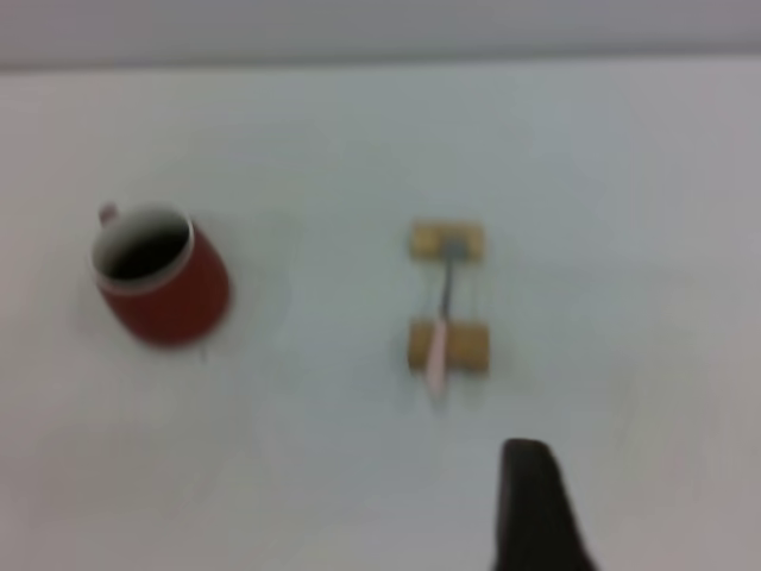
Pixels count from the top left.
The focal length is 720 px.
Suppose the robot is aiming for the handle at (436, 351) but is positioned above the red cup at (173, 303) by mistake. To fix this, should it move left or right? right
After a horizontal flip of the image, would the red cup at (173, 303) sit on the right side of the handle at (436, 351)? yes
